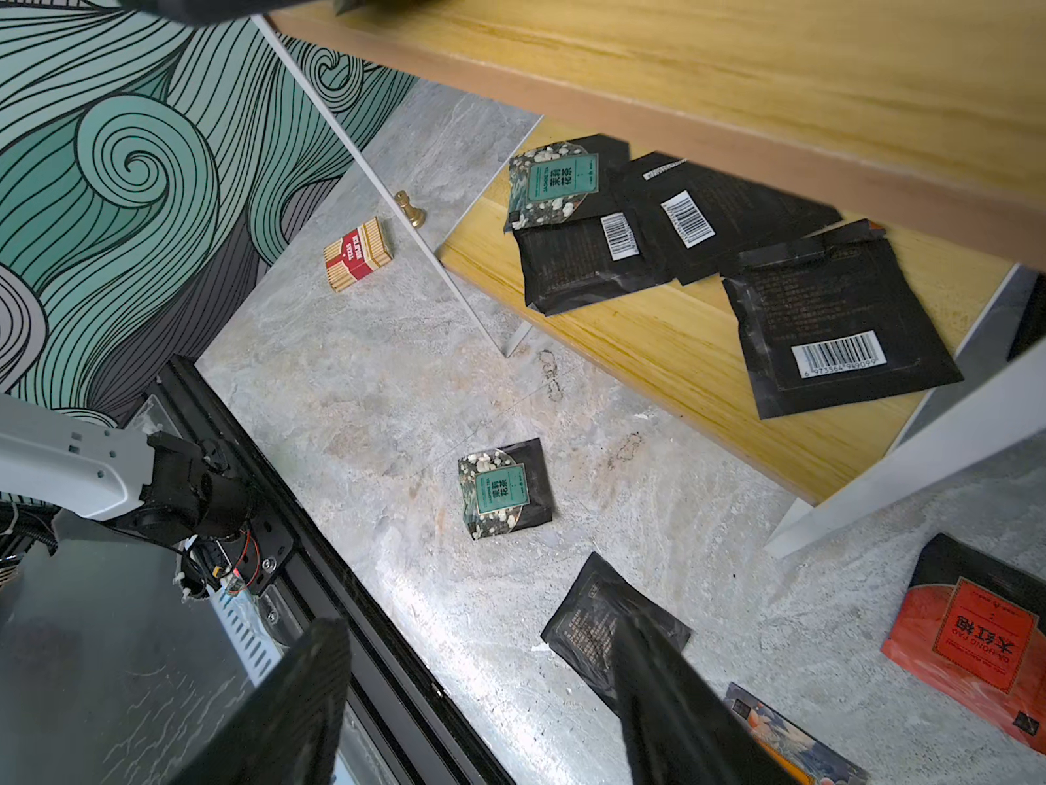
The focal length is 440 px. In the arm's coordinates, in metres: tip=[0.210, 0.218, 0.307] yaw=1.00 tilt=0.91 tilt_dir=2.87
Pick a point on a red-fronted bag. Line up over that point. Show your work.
Red-fronted bag: pixel (987, 632)
Spot straight below the gripper: (607, 600)
Gap right in the picture ≈ 0.227 m
Gap up in the picture ≈ -0.013 m
Picture right, in the arm's axes = (cos(yaw), sin(yaw)) = (cos(1.00), sin(1.00)) = (0.540, 0.841)
Picture up, in the arm's axes = (-sin(yaw), cos(yaw)) = (-0.841, 0.540)
Move = gap right · picture right + gap up · picture up = 0.227 · (0.540, 0.841) + (-0.013) · (-0.841, 0.540) = (0.134, 0.184) m
Target = tip + move = (0.210, 0.218) + (0.134, 0.184) = (0.344, 0.402) m
Distance to move = √(0.134² + 0.184²) = 0.228 m
Lined up before moving (within 0.02 m)? 0.228 ≥ 0.02, so no
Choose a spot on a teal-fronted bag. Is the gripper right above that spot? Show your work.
Teal-fronted bag: pixel (557, 178)
Spot straight below the gripper: (607, 600)
Gap right in the picture ≈ 0.008 m (as if seen from straight overhead; perspective puts the point's pixel left of the landing spot)
Gap up in the picture ≈ 0.256 m
Picture right, in the arm's axes = (cos(yaw), sin(yaw)) = (cos(1.00), sin(1.00)) = (0.540, 0.841)
Picture up, in the arm's axes = (-sin(yaw), cos(yaw)) = (-0.841, 0.540)
Move = gap right · picture right + gap up · picture up = 0.008 · (0.540, 0.841) + 0.256 · (-0.841, 0.540) = (-0.211, 0.145) m
Target = tip + move = (0.210, 0.218) + (-0.211, 0.145) = (-0.001, 0.363) m
Distance to move = √((-0.211)² + 0.145²) = 0.256 m
Lined up (within 0.02 m)? 0.256 ≥ 0.02, so no
